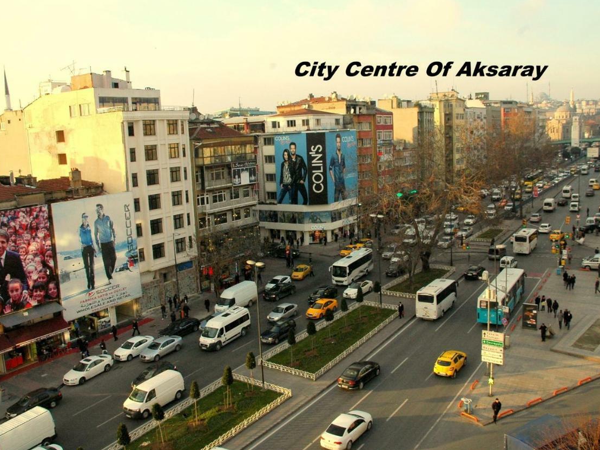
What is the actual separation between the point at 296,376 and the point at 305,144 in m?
38.5

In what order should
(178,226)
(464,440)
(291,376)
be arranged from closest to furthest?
(464,440), (291,376), (178,226)

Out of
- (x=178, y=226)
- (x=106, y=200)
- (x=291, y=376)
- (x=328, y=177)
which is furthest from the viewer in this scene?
(x=328, y=177)

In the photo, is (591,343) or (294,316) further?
(294,316)

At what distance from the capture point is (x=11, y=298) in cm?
3587

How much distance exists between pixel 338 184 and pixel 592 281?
30793 millimetres

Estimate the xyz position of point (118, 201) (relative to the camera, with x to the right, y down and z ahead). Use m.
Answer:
(-13.76, -1.78, 42.80)

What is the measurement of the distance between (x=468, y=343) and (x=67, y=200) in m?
28.7

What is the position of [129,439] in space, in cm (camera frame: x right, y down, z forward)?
(-742, 933, 2449)

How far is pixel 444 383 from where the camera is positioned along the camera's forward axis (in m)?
29.8

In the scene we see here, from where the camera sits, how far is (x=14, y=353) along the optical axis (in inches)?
1434

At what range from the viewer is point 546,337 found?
35.4 m

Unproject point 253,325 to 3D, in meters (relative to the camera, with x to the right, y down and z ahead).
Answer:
(-3.47, 7.50, 42.03)

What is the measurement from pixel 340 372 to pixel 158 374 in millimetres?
10167

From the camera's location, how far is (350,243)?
66665mm

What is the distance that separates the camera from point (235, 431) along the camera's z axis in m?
25.8

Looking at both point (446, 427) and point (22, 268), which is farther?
point (22, 268)

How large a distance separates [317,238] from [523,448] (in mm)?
50106

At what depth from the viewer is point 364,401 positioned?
28.4 m

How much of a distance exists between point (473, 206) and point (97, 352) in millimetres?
32595

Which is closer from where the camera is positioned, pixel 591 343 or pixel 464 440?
pixel 464 440

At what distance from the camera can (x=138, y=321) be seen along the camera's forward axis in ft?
145

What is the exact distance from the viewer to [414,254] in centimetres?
4886
